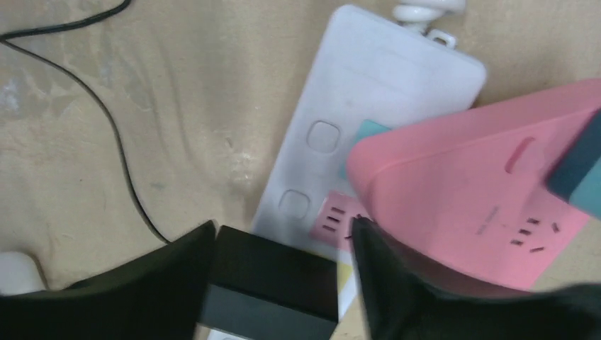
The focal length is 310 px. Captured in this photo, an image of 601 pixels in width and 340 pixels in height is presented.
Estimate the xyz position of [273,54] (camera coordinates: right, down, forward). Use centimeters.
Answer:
(-1.8, -6.7, 17.3)

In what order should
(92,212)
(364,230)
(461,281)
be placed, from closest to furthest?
(461,281), (364,230), (92,212)

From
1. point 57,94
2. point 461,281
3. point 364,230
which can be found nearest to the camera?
point 461,281

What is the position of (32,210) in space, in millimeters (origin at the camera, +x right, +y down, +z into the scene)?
(-206, 28, 228)

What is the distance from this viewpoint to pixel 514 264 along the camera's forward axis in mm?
148

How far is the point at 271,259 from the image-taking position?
144 millimetres

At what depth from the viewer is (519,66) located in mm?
165

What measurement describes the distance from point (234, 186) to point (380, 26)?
131 mm

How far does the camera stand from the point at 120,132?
19.9 cm

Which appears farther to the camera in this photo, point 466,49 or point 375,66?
point 466,49

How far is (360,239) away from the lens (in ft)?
0.378

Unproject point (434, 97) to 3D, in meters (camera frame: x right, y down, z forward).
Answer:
(0.059, -0.034, 0.139)

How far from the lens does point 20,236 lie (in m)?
0.238

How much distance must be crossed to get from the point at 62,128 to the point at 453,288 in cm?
24.3

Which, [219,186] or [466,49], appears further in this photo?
[219,186]

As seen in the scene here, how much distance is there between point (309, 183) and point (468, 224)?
7.6 cm

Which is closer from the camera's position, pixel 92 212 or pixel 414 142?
pixel 414 142

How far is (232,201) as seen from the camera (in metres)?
0.210

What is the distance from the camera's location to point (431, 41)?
0.438 ft

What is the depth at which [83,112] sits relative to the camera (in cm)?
19.6

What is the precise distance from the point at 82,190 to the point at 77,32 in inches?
4.19

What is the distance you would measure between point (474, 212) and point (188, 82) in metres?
0.169

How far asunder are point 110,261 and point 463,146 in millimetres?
260
